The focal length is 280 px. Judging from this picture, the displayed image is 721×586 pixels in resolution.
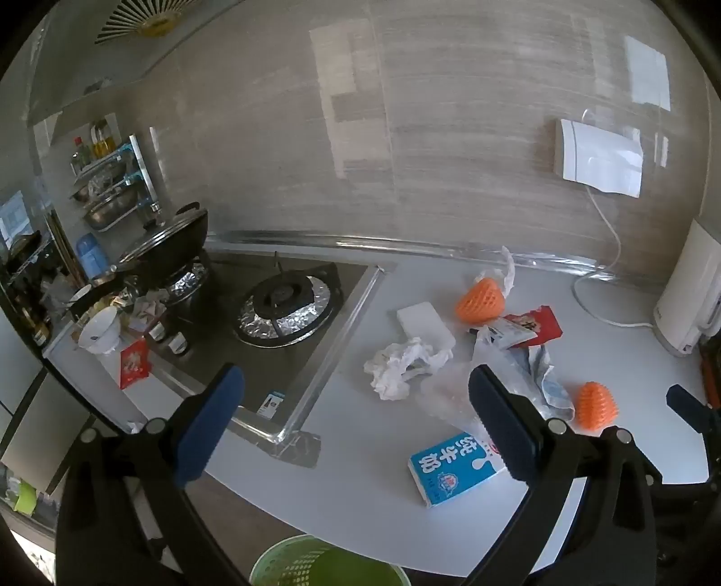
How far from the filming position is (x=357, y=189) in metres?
0.597

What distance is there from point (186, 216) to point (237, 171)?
206 millimetres

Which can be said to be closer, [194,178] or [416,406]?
[416,406]

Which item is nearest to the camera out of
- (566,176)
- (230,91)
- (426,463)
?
(426,463)

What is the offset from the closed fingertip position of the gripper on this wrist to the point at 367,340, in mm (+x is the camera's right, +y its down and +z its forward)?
(18, 41, 323)

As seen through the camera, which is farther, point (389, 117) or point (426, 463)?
point (389, 117)

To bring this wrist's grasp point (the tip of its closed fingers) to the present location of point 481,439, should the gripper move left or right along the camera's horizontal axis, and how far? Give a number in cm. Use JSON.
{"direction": "right", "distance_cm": 13.8}

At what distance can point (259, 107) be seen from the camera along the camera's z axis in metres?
0.531

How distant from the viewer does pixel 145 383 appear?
42.5cm

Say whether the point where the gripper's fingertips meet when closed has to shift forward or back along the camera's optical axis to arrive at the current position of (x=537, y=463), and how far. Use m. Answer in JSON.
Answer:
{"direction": "back", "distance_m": 0.077}

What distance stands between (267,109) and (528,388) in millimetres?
750

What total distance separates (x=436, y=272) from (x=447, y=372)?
9.89 inches

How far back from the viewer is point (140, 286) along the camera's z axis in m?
0.529

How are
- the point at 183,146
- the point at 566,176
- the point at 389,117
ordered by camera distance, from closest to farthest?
1. the point at 566,176
2. the point at 389,117
3. the point at 183,146

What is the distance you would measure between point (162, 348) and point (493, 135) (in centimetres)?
79.3

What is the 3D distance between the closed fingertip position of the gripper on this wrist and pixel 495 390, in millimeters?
67

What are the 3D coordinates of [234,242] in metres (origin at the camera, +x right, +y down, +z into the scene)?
(-0.403, -0.169, 0.845)

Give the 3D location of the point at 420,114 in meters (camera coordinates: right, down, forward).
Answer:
(0.120, -0.339, 0.437)

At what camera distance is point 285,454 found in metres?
0.312

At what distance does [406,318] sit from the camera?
17.83 inches

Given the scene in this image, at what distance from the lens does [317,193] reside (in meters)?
0.641

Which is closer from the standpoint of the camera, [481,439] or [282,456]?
[481,439]

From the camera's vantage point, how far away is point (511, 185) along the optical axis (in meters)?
0.452

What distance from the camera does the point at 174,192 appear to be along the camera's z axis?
84.6 centimetres

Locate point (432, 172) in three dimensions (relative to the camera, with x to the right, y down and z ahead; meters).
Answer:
(0.152, -0.242, 0.507)

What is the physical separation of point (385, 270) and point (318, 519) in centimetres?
48.4

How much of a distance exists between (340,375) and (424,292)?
0.760 ft
